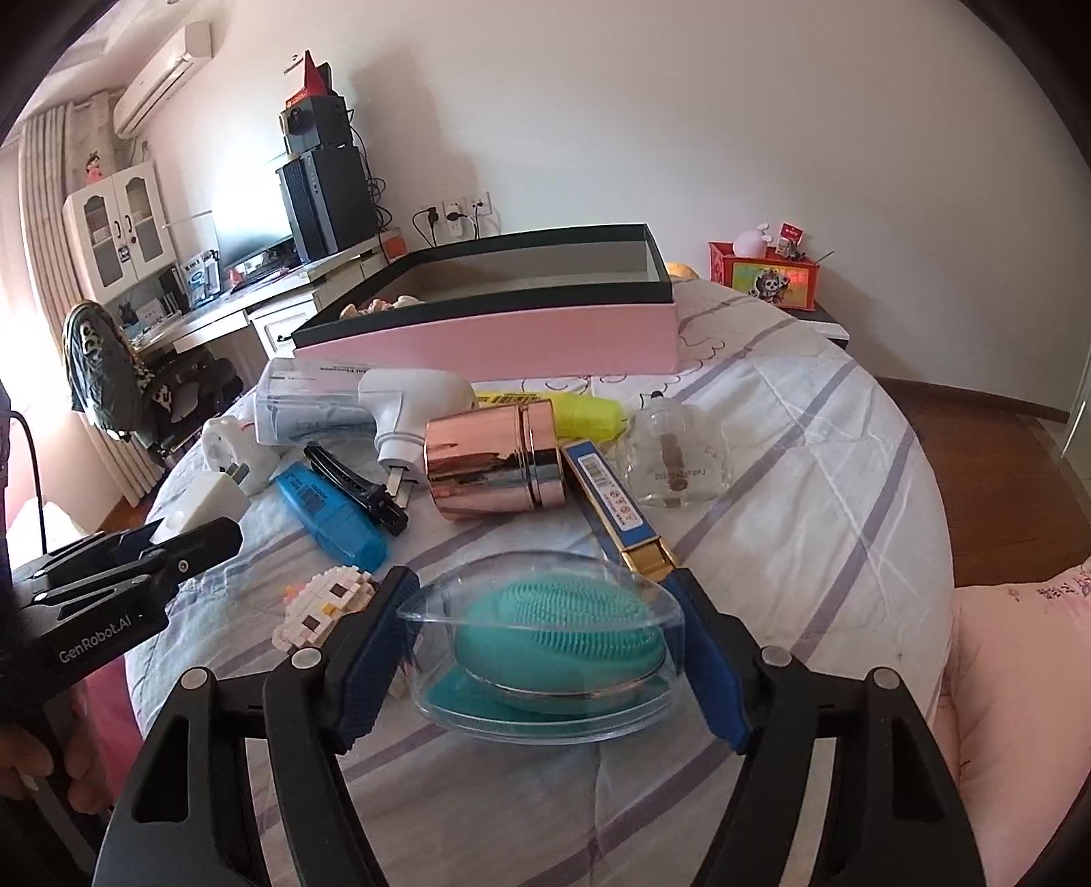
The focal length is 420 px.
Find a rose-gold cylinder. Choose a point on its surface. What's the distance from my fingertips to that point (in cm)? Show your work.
Where the fingertips would meet: pixel (541, 582), depth ≈ 12.9 cm
Rose-gold cylinder: pixel (494, 460), depth ≈ 15.2 cm
Ahead = object depth − fingertip depth = 15.2 − 12.9 = 2.3 cm
Right of the fingertips ≈ -1.7 cm
Down from the fingertips ≈ -3.9 cm
Straight-line distance = √(ahead² + right² + down²) = √(2.3² + (-1.7)² + (-3.9)²) = 4.8 cm
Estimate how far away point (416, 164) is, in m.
1.129
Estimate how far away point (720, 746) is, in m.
0.089
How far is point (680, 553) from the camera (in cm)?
14.4
